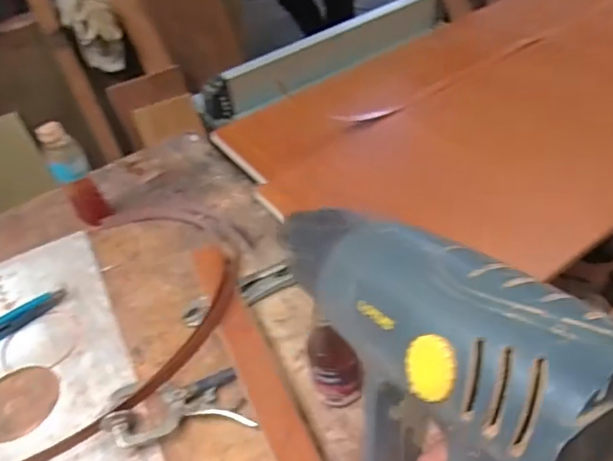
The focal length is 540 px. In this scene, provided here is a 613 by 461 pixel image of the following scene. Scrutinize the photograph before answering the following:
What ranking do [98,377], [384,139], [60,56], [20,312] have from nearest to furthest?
[98,377]
[20,312]
[384,139]
[60,56]

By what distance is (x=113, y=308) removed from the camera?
836 mm

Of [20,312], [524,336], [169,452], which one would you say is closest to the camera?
[524,336]

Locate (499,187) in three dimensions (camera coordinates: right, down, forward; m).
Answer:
(0.302, -0.068, 0.836)

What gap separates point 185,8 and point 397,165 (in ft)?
4.26

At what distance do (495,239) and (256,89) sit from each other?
23.97 inches

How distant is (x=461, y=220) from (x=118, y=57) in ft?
4.87

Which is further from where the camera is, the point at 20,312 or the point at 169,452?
the point at 20,312

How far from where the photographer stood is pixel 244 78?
3.700 ft

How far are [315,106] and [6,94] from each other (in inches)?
48.89

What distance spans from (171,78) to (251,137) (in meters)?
1.01

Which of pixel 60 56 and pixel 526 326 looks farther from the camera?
pixel 60 56

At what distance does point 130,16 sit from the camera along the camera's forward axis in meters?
1.85

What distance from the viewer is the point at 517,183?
83.1cm

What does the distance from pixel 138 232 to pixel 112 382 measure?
305 mm

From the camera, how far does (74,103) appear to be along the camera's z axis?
186.6 cm

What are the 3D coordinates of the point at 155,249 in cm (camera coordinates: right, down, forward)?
(-25.1, 3.3, 92.2)

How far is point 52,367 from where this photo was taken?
2.513 ft

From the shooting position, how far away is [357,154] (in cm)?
91.2

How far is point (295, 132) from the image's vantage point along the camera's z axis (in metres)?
0.98

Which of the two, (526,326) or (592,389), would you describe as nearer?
(592,389)

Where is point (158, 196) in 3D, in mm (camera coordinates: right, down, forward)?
(-270, -61, 1014)

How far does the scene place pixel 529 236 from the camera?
0.78 meters
